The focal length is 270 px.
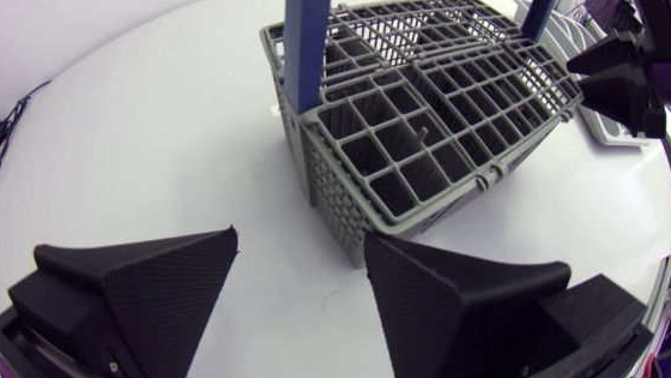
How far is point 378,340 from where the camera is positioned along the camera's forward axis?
0.182 metres

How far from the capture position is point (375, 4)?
0.540 feet

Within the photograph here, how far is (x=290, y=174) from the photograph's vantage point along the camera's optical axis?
0.239 metres

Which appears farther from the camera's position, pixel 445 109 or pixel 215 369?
pixel 215 369

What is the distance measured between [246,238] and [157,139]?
6.26 inches

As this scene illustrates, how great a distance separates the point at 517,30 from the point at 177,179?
1.142 ft

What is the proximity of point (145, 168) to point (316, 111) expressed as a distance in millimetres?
224

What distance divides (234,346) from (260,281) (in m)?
0.059

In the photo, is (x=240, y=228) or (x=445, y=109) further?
(x=240, y=228)

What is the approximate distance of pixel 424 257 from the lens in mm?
65

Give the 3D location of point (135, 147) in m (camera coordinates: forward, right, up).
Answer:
(0.246, -0.227, 0.043)

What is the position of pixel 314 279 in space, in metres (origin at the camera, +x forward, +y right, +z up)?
(0.202, -0.015, -0.070)

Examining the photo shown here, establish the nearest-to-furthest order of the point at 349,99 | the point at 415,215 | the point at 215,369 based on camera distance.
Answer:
the point at 415,215 → the point at 349,99 → the point at 215,369

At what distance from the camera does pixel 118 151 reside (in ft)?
0.796

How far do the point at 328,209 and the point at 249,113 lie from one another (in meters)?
0.157

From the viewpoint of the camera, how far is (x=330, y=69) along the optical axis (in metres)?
0.143

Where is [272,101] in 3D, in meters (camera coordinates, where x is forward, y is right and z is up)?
(0.276, -0.067, 0.094)

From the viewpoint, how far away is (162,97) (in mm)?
278

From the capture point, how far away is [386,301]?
8.2 cm

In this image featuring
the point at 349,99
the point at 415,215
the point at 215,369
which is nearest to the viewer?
the point at 415,215

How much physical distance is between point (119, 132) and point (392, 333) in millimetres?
356

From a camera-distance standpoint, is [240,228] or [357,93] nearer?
[357,93]

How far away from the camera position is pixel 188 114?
0.873 ft
